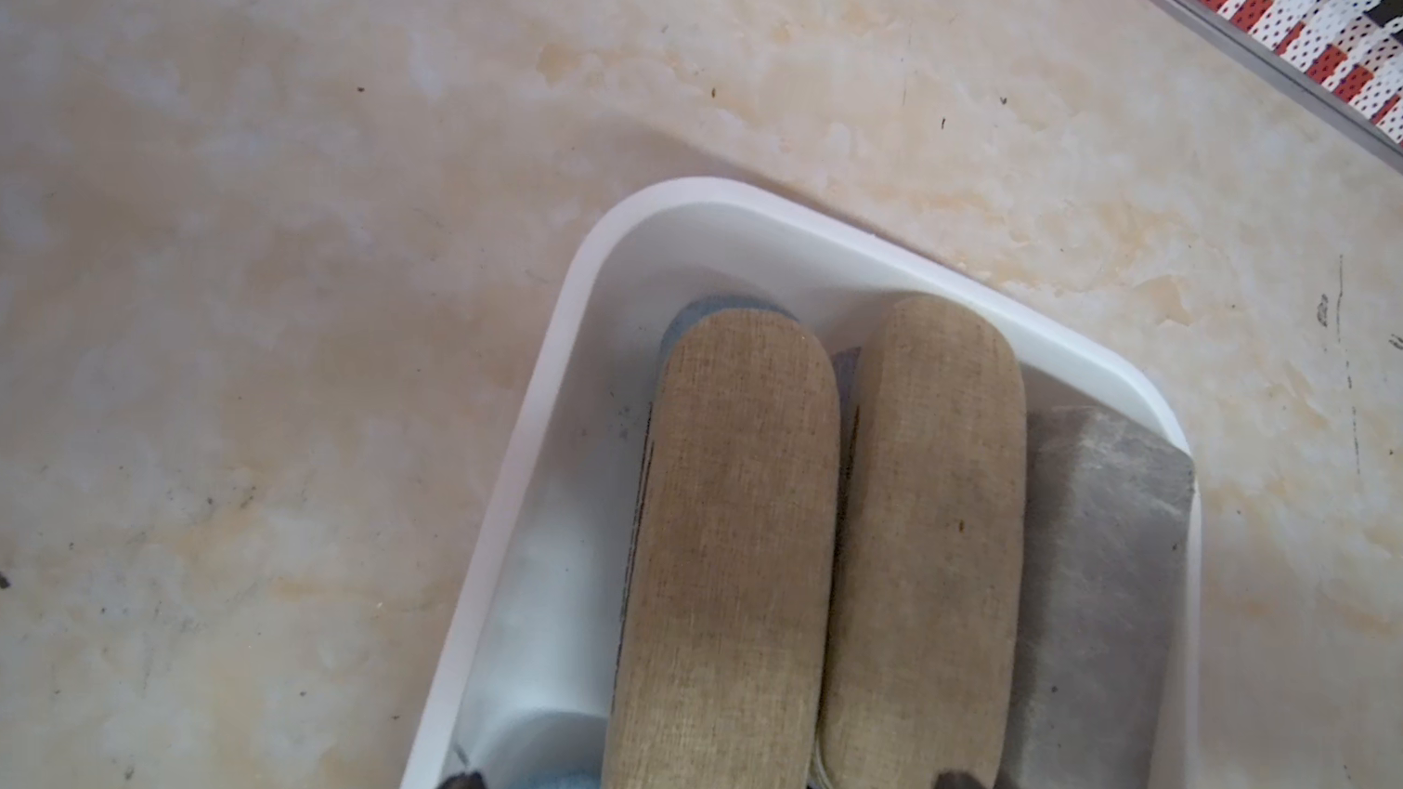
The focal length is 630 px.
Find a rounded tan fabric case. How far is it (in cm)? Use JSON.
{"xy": [729, 579], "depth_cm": 17.3}
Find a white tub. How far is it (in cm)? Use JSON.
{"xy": [698, 238], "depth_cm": 20.9}
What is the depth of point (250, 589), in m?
0.202
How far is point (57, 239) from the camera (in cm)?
20.1
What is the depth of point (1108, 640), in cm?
21.6
